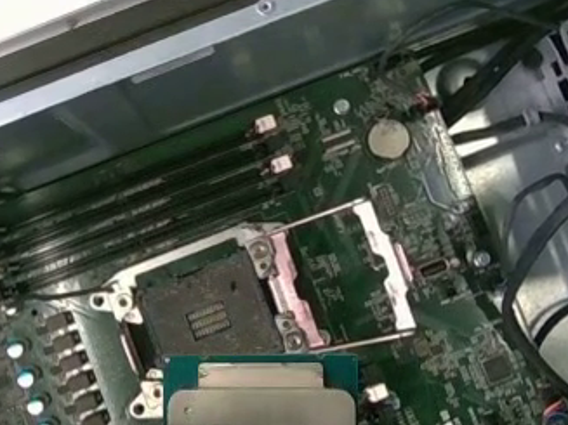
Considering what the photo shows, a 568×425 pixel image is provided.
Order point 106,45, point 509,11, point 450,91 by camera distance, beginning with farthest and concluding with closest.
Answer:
point 450,91 → point 509,11 → point 106,45

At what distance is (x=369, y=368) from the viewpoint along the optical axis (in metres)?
0.332

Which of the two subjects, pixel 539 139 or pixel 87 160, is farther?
pixel 539 139

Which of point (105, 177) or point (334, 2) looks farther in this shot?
point (105, 177)

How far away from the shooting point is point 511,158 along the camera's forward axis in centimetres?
36.3

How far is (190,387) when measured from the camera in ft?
0.522

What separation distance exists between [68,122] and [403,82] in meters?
0.171

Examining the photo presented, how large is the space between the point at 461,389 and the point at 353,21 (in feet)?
0.613

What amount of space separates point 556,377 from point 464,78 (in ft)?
0.500

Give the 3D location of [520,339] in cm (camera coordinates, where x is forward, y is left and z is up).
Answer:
(33.4, -11.0, -5.9)

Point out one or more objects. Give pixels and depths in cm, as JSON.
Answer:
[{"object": "cpu cover", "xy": [391, 264], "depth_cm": 29.2}]

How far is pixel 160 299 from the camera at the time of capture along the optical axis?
330mm

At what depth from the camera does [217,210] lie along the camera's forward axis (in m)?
0.336

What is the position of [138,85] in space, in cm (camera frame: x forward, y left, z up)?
(24.3, 5.2, 4.5)

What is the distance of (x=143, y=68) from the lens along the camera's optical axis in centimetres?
19.2

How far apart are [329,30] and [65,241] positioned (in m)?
0.166

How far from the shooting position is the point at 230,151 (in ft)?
1.104

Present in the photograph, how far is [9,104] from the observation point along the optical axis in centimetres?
18.7
